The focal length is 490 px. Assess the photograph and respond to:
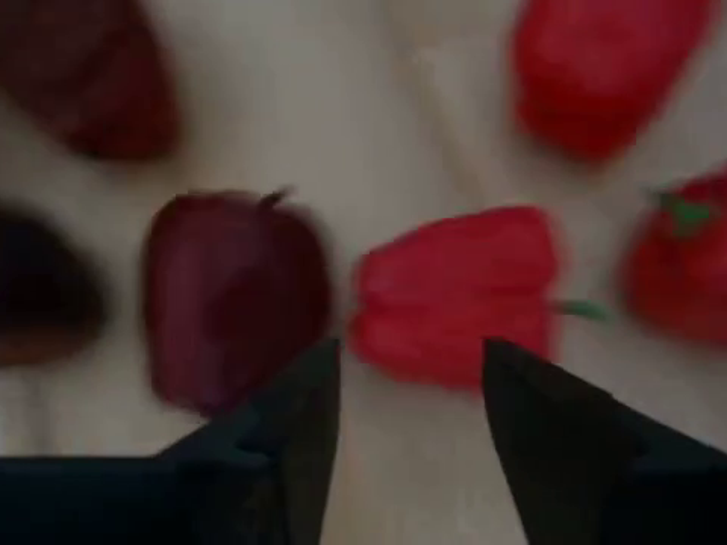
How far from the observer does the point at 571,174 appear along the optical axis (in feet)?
0.757

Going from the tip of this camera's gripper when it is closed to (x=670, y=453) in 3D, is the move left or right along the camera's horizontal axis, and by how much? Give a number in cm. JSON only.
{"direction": "right", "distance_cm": 2.5}

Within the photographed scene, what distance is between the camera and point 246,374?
15.8cm

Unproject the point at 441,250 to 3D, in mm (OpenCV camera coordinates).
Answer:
(27, -8, 171)

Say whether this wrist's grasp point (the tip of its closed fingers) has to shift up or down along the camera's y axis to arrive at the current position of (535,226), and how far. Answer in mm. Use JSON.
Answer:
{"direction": "up", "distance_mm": 36}

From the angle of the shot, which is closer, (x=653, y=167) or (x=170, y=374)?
(x=170, y=374)

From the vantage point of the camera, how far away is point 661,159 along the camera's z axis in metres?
0.231

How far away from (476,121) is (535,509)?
0.655ft

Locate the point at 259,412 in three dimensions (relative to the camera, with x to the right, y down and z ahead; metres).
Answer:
(-0.015, 0.020, 0.070)

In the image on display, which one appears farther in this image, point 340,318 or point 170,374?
point 340,318

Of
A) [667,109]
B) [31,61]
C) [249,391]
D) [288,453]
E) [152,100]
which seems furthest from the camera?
[667,109]

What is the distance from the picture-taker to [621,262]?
21.7 centimetres

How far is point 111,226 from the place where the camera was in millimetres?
234

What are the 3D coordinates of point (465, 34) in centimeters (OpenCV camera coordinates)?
(5.4, -12.6, 25.7)

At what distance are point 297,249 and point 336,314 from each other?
0.170 ft

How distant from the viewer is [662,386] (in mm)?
200

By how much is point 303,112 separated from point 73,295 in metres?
0.134

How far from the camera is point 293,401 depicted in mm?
73

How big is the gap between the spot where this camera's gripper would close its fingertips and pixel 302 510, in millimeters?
46

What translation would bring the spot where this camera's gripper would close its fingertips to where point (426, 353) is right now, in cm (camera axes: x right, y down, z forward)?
(0.9, 0.7, 5.5)

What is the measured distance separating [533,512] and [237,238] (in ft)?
0.393

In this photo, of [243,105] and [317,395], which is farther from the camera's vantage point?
[243,105]

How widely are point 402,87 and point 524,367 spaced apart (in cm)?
19.7

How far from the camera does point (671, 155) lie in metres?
0.231

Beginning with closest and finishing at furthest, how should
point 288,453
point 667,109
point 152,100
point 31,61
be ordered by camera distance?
1. point 288,453
2. point 31,61
3. point 152,100
4. point 667,109

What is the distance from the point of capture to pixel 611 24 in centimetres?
17.6

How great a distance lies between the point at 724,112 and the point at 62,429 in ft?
1.114
